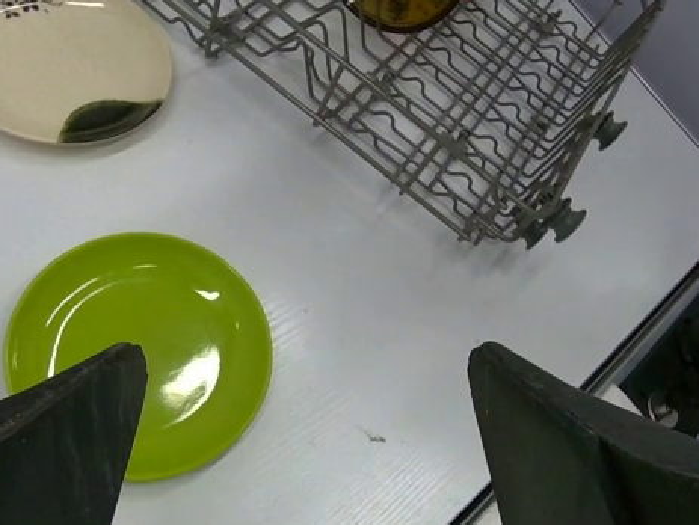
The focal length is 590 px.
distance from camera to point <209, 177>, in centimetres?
42.1 centimetres
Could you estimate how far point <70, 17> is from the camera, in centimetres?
43.3 centimetres
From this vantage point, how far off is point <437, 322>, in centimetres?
44.3 centimetres
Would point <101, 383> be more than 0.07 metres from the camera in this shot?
Yes
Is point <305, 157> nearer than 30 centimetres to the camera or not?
No
